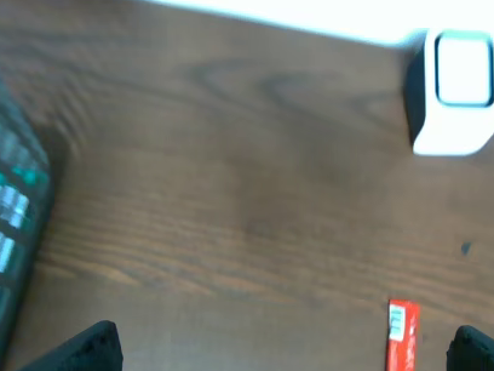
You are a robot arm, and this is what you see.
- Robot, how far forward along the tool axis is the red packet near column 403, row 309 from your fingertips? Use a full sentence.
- For the fingertips to be even with the red packet near column 403, row 309, the arm must advance 24.5 cm.
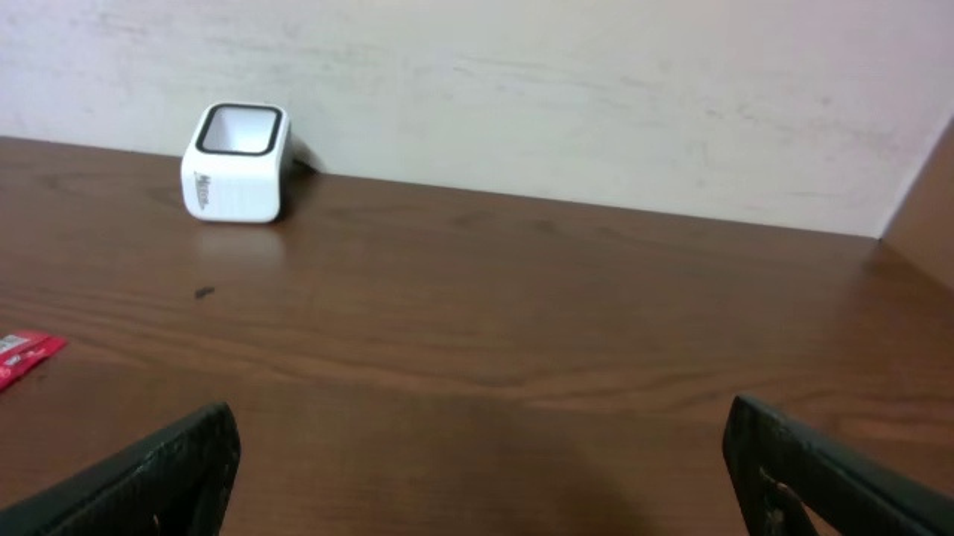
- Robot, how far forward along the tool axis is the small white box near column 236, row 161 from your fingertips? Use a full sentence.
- For the fingertips to be even with the small white box near column 236, row 161, the arm must advance 37.6 cm.
